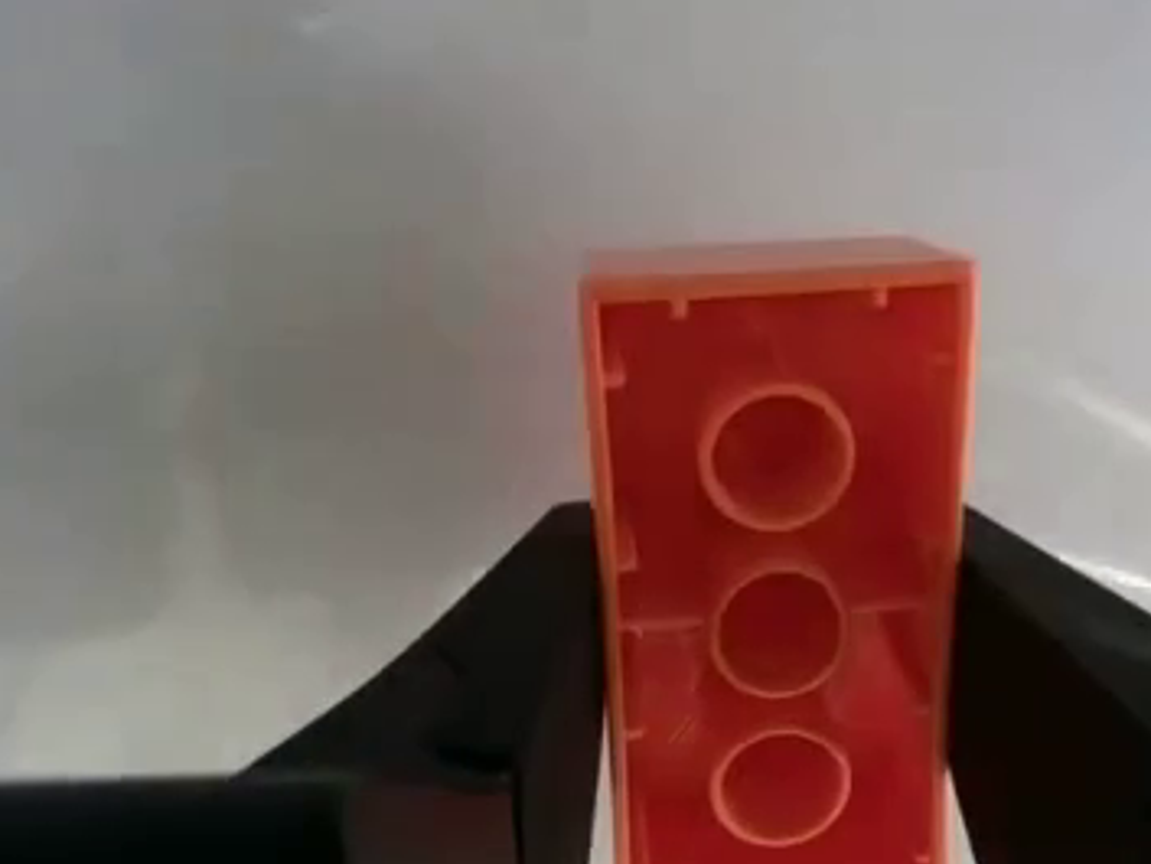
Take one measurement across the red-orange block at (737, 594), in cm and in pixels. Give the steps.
Real size ≈ 2.9 cm
Edge pixels: (606, 603), (954, 581)
Apparent size = √((954 − 606)² + (603 − 581)²) = 349 px
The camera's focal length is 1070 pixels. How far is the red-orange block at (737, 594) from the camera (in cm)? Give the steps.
Distance from the camera = focal length × real size / apparent size = 1070 × 2.9 / 349 = 8.9 cm
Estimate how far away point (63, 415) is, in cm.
11.2
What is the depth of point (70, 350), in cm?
11.1
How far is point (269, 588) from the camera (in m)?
0.12
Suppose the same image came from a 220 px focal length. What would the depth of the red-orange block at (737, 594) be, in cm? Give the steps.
Distance from the camera = focal length × real size / apparent size = 220 × 2.9 / 349 = 1.8 cm
